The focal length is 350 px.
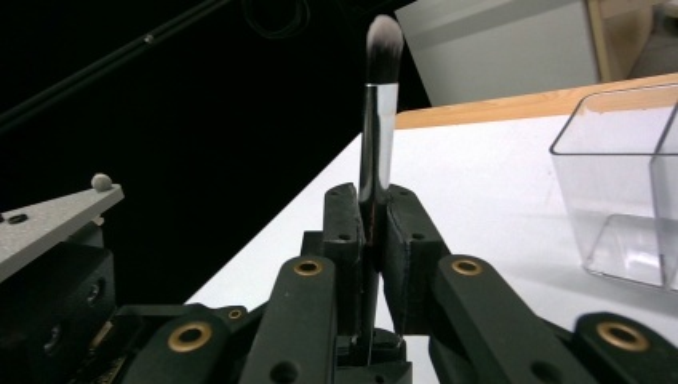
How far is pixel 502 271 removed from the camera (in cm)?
26.6

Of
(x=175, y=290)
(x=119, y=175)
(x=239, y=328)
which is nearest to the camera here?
(x=239, y=328)

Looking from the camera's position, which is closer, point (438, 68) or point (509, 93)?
point (509, 93)

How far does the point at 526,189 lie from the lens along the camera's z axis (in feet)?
1.049

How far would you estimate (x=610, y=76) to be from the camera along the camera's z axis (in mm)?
1237

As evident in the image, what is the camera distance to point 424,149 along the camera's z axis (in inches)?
18.76

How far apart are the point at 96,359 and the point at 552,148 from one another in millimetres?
228

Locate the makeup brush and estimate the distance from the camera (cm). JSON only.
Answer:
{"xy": [376, 127], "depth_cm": 8.5}

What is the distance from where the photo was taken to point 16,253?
0.283 ft

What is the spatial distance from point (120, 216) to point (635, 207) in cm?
128.8

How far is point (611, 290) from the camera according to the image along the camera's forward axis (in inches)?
8.50

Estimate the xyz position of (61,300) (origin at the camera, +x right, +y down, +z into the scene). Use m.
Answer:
(-0.077, 0.030, 0.096)

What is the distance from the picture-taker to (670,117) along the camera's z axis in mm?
171

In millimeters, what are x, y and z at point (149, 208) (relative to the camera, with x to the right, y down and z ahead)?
(-640, 58, 1174)

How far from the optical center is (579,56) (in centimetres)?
123.7

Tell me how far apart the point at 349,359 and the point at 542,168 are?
0.311 meters

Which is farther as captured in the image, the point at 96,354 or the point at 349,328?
the point at 96,354

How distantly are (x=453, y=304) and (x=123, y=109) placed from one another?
1299 millimetres
